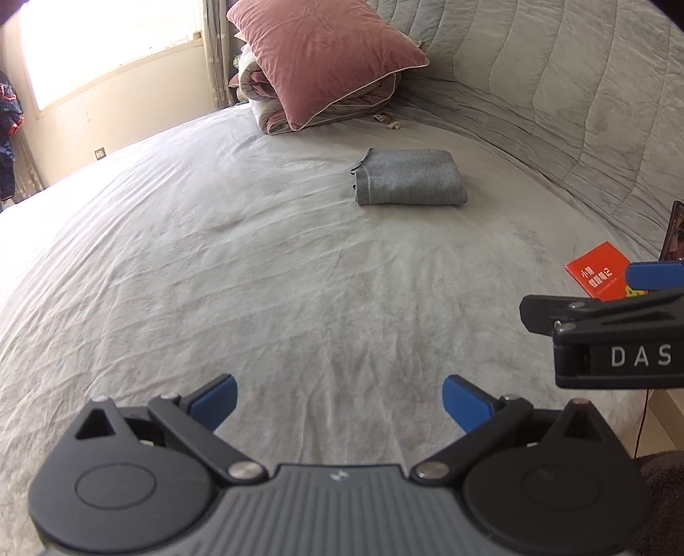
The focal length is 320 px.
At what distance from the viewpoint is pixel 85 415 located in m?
0.069

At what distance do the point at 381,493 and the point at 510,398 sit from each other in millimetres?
61

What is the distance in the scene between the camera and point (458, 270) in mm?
407

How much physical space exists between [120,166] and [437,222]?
1112 millimetres

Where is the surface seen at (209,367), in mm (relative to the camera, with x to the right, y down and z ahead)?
(-142, 72, 325)

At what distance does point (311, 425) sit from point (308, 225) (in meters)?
0.324

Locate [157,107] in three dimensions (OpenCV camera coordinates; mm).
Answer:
(-1300, -1389, 1694)

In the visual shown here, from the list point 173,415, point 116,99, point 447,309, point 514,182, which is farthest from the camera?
point 116,99

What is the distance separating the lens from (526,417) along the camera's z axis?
0.251ft

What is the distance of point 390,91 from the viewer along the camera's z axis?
84.3 centimetres

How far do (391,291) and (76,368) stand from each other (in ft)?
1.481

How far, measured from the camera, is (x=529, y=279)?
38.4cm

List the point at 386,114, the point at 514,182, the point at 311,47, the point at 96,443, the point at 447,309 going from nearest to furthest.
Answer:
1. the point at 96,443
2. the point at 447,309
3. the point at 514,182
4. the point at 311,47
5. the point at 386,114

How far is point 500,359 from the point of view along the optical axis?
0.310 m

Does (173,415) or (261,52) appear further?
(261,52)

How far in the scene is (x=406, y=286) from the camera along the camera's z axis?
1.299 ft

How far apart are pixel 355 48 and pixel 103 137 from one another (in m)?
2.121

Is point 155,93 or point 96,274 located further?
point 155,93

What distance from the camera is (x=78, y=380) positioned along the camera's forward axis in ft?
1.038

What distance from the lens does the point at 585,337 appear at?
83 mm

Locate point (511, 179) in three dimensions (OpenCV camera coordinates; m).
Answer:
(0.353, -0.251, 0.552)

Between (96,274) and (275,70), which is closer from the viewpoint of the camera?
(96,274)

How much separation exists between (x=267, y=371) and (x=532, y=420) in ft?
0.903
